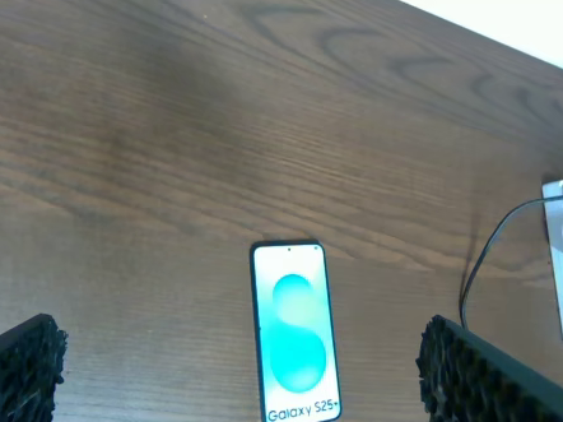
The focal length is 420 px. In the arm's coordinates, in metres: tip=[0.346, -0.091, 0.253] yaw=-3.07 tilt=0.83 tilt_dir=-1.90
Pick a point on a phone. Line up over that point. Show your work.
Phone: at (299, 388)
Going straight down, the gripper lands at: (115, 322)
Gap right in the image ≈ 0.159 m
Gap up in the image ≈ -0.056 m
Image right, in the arm's axes = (cos(yaw), sin(yaw)) = (cos(-3.07), sin(-3.07)) = (-0.997, -0.072)
Image up, in the arm's axes = (-sin(yaw), cos(yaw)) = (0.072, -0.997)
Move = gap right · image right + gap up · image up = 0.159 · (-0.997, -0.072) + (-0.056) · (0.072, -0.997) = (-0.163, 0.044) m
New position = tip + move = (0.346, -0.091) + (-0.163, 0.044) = (0.183, -0.047) m
Distance to move = √((-0.163)² + 0.044²) = 0.169 m
Lined up already (within 0.02 m)? 0.169 ≥ 0.02, so no
